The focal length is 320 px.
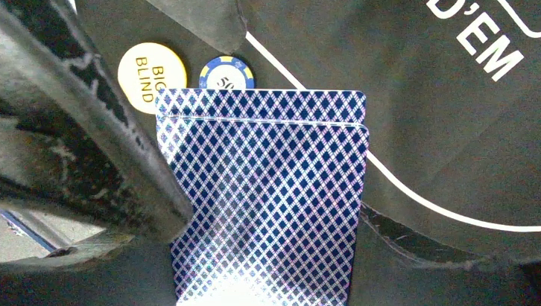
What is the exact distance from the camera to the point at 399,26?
0.21 m

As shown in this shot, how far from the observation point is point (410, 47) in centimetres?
21.7

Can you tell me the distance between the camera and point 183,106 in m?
0.10

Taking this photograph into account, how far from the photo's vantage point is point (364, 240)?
0.309 feet

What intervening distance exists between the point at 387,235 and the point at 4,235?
331 millimetres

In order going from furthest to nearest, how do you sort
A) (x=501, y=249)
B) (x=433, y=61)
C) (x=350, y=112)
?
(x=501, y=249) → (x=433, y=61) → (x=350, y=112)

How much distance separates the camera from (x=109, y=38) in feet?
0.74

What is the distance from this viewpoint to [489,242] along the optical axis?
25.2 centimetres

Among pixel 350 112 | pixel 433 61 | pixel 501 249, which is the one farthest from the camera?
pixel 501 249

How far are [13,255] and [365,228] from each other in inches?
12.85

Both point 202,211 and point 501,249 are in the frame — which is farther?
point 501,249

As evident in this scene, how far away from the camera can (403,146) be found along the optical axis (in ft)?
0.77

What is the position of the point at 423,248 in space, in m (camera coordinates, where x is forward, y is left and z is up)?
(0.071, -0.034, -0.021)

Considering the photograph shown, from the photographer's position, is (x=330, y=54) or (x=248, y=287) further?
(x=330, y=54)

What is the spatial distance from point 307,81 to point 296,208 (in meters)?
0.14

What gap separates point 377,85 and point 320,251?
0.583 ft

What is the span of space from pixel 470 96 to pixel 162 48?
0.710ft

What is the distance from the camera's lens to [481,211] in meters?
0.25

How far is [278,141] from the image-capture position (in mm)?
95

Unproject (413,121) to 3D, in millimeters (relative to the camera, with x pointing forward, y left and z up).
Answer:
(231, -101, 22)

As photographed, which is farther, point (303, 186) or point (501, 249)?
point (501, 249)

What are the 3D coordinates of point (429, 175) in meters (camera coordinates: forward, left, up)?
(0.241, -0.118, -0.017)

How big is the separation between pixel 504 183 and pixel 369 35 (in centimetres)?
14.8
